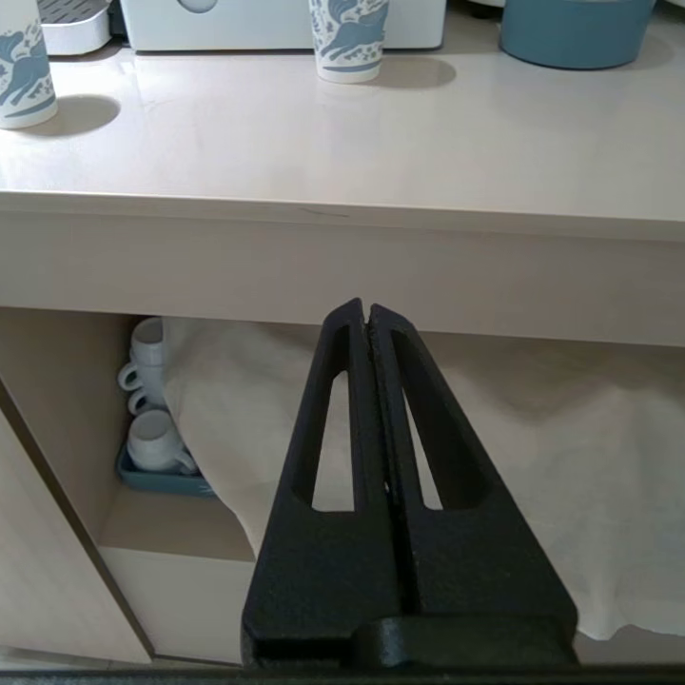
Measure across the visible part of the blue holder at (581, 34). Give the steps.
Actual span: about 11.1 cm
Opposite edges: (501, 34), (643, 34)
Span in the image = 643 - 501 = 142 px
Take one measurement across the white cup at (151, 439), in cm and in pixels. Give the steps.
Actual span: about 8.1 cm
Opposite edges: (139, 414), (168, 472)
Span in the image = sqrt((168 - 139)^2 + (472 - 414)^2) = 65 px
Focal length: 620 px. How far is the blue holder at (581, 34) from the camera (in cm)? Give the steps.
Depth = focal length * actual span / span in the image = 620 * 11.1 / 142 = 48.5 cm
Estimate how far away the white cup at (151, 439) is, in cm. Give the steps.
Depth = focal length * actual span / span in the image = 620 * 8.1 / 65 = 77.3 cm
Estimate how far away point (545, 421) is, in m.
0.637
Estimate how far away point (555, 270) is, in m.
0.385
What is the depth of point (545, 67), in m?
0.518
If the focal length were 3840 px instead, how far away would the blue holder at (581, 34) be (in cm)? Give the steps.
Depth = focal length * actual span / span in the image = 3840 * 11.1 / 142 = 300.2 cm
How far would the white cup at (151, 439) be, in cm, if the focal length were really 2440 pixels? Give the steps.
Depth = focal length * actual span / span in the image = 2440 * 8.1 / 65 = 304.1 cm
